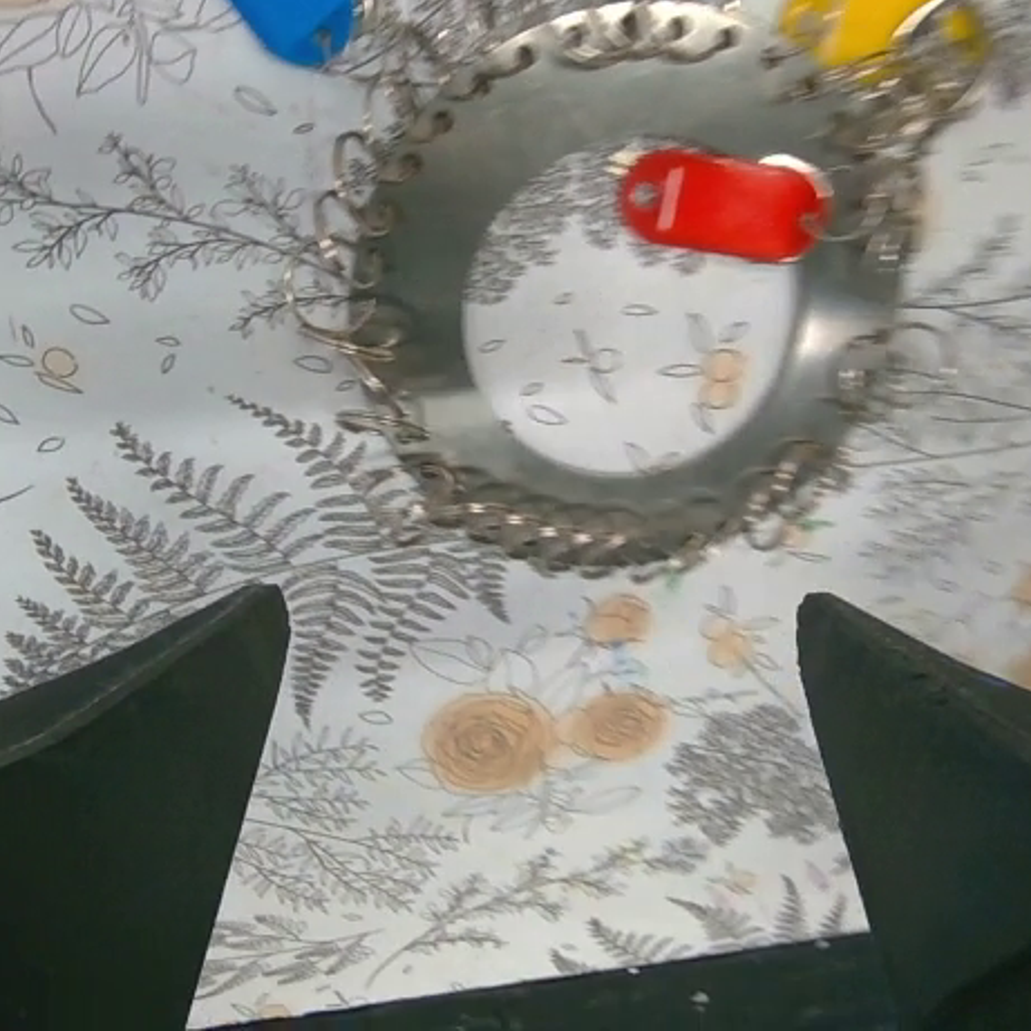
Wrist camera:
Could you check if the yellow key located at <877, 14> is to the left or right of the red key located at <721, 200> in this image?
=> right
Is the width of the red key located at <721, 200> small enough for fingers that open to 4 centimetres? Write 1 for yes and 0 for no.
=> 1
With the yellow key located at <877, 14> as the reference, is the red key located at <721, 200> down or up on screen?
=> down
